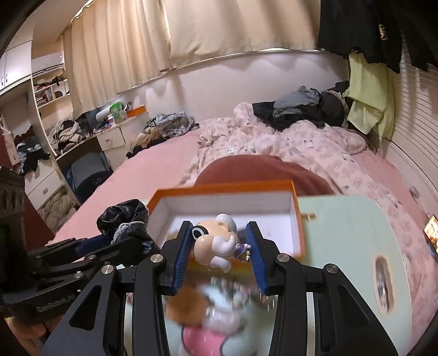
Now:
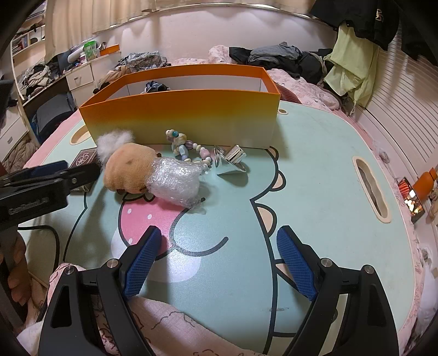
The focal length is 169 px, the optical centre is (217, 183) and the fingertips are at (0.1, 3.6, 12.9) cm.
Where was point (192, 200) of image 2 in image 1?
[235, 333]
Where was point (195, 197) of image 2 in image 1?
[236, 331]
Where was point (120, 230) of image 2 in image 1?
[184, 346]
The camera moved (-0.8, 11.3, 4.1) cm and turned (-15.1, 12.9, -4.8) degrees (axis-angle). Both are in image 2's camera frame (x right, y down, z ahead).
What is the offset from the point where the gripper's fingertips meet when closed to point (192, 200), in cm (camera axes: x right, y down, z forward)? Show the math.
Match in image 1: (235, 333)
Lens distortion: too large to triangulate
Depth by eye ≈ 12.8 cm
Right of the camera = (x − centre x) × depth / focal length = (192 − 217) × 12.8 / 169 = -1.9 cm
Down from the camera = (y − centre y) × depth / focal length = (200 − 183) × 12.8 / 169 = 1.3 cm
Offset = (right, down, depth) − fingertips = (-1.9, 1.3, 12.8) − (0.1, 3.6, 12.9) = (-2.0, -2.3, -0.1) cm
Between the fingers? no
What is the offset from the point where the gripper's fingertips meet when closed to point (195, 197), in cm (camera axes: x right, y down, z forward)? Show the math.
Match in image 1: (236, 331)
Lens distortion: too large to triangulate
Depth by eye ≈ 12.8 cm
Right of the camera = (x − centre x) × depth / focal length = (195 − 217) × 12.8 / 169 = -1.7 cm
Down from the camera = (y − centre y) × depth / focal length = (197 − 183) × 12.8 / 169 = 1.1 cm
Offset = (right, down, depth) − fingertips = (-1.7, 1.1, 12.8) − (0.1, 3.6, 12.9) = (-1.8, -2.5, -0.1) cm
Between the fingers? no
